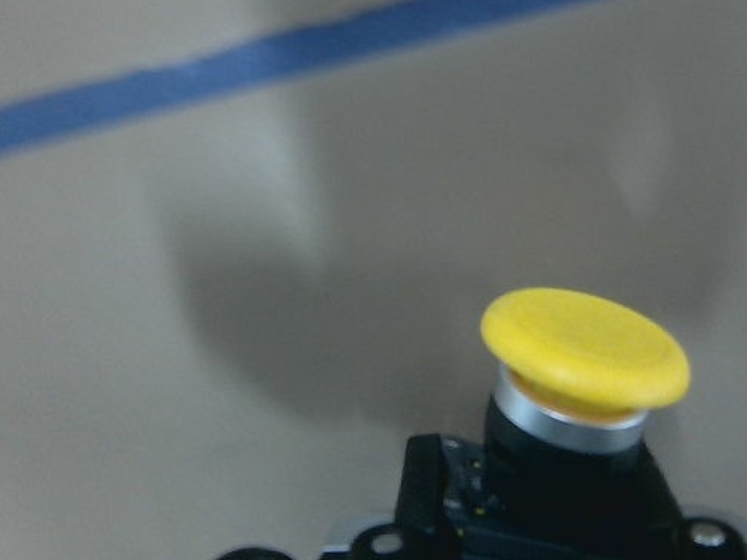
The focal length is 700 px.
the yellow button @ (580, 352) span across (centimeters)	4.2
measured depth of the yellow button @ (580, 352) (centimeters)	13.5
